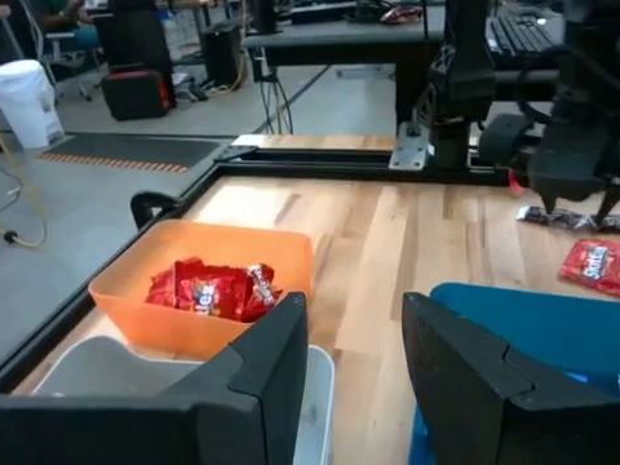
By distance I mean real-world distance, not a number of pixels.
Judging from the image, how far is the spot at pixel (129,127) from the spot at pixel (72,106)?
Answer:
131.8 cm
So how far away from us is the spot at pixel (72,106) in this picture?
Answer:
469.8 cm
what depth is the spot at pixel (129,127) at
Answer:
391.5 cm
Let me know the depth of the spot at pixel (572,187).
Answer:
31.7 cm
